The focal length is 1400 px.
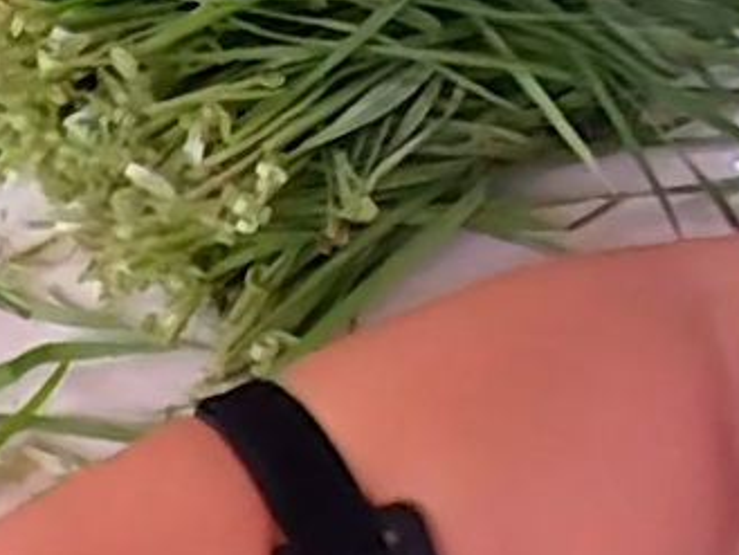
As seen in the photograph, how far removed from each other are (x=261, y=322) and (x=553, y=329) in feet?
0.401

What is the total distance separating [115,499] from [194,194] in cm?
14.0

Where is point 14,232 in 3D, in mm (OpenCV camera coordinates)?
(-126, -16, 489)

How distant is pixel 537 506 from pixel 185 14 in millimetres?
201

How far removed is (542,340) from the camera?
35.8 cm

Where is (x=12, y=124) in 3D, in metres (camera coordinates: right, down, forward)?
(-0.121, -0.051, 0.462)

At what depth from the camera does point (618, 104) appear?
1.765 feet

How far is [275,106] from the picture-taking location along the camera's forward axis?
17.69 inches

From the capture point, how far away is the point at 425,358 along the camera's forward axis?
1.152ft

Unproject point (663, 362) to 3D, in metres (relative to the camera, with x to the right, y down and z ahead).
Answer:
(0.071, 0.020, 0.351)

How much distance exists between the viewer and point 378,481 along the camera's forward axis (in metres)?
0.322

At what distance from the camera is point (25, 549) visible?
30.1 cm

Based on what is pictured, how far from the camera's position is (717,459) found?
1.150 ft

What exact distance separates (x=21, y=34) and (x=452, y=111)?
0.166 meters

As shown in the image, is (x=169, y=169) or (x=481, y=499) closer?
(x=481, y=499)

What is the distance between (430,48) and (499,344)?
175 millimetres

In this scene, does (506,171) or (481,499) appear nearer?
(481,499)

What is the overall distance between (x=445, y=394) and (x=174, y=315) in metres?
0.130

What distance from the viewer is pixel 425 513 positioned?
0.321 metres

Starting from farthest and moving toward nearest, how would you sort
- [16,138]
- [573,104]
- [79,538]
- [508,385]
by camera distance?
1. [573,104]
2. [16,138]
3. [508,385]
4. [79,538]

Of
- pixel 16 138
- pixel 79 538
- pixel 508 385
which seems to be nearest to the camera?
pixel 79 538

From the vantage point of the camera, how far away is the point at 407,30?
494 mm

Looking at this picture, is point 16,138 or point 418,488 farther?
point 16,138
